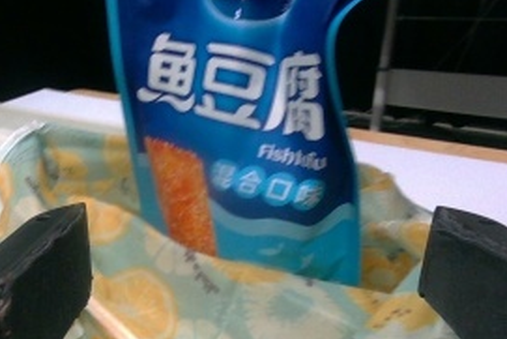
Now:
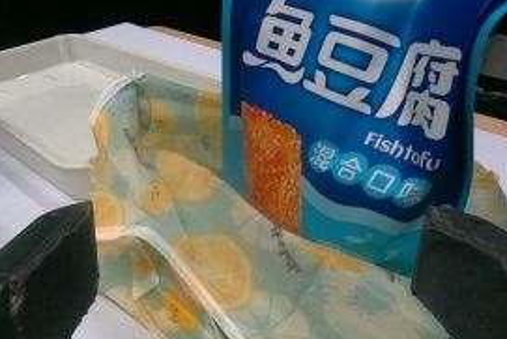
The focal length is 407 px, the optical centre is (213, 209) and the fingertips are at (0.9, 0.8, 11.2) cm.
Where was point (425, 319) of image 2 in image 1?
[344, 315]
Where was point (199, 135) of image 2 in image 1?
[113, 180]
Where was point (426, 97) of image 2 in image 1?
[301, 103]
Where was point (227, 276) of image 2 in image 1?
[149, 311]
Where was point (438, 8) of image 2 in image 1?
[297, 24]
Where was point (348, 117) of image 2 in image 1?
[240, 133]
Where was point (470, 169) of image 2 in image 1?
[353, 162]
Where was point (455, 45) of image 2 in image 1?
[313, 52]
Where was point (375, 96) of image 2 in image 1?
[260, 111]
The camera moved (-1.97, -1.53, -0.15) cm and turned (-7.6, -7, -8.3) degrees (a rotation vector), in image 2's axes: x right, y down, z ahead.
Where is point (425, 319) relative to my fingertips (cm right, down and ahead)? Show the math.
Match in image 1: (344, 315)
Lens distortion: small
Without the rotation = (344, 315) rotated by (7.6, 7, 8.3) degrees = (383, 284)
Parallax in x = 383 − 425 = -42 px
Pixels from centre = 383 − 213 = 170 px
Depth = (focal length × move right − pixels from centre × move ahead) / parallax = (407 × (-1.97) − 170 × (-0.15)) / (-42) = (-801.79 − (-25.5)) / (-42) = -776.29 / (-42) = 18.5 cm
Right of the camera = (x − centre x) × depth / focal length = (425 − 213) × 18.5 / 407 = 9.6 cm
Down from the camera = (y − centre y) × depth / focal length = (319 − 209) × 18.5 / 407 = 5.0 cm
Offset = (right, down, depth) − fingertips = (9.6, 5.0, 18.5) − (0.9, 0.8, 11.2) = (8.7, 4.2, 7.3) cm
Is that point where the fingertips would close? no
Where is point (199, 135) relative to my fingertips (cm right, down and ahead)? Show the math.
Match in image 1: (113, 180)
Lens distortion: small
Without the rotation = (113, 180) rotated by (7.6, 7, 8.3) degrees = (172, 116)
Parallax in x = 172 − 199 = -27 px
Pixels from centre = 172 − 213 = -41 px
Depth = (focal length × move right − pixels from centre × move ahead) / parallax = (407 × (-1.97) − (-41) × (-0.15)) / (-27) = (-801.79 − 6.15) / (-27) = -807.94 / (-27) = 29.9 cm
Right of the camera = (x − centre x) × depth / focal length = (199 − 213) × 29.9 / 407 = -1.0 cm
Down from the camera = (y − centre y) × depth / focal length = (135 − 209) × 29.9 / 407 = -5.4 cm
Offset = (right, down, depth) − fingertips = (-1.0, -5.4, 29.9) − (0.9, 0.8, 11.2) = (-1.9, -6.2, 18.7) cm
Is that point where the fingertips would close? no
